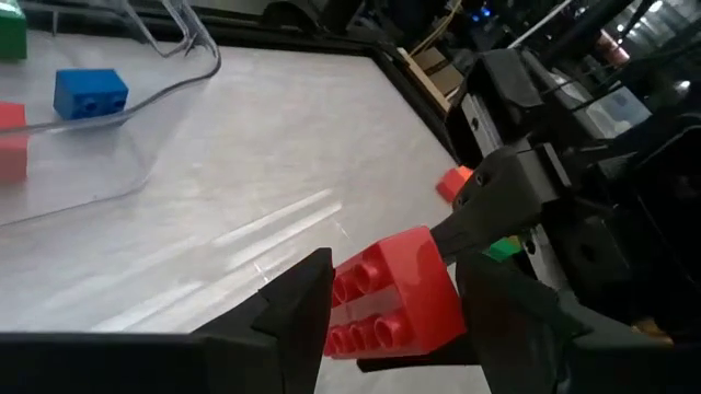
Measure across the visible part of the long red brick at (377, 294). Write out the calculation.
True span ≈ 3.1 cm
Endpoints: (359, 254), (406, 355)
Span in the image = √((406 − 359)² + (355 − 254)²) = 111 px
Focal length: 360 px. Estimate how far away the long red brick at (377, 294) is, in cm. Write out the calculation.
Distance = focal length × true span / span in the image = 360 × 3.1 / 111 = 10.1 cm
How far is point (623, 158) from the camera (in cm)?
12.9
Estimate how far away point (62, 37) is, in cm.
26.5
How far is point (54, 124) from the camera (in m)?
0.215
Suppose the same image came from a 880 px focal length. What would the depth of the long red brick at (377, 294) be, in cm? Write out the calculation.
Distance = focal length × true span / span in the image = 880 × 3.1 / 111 = 24.6 cm
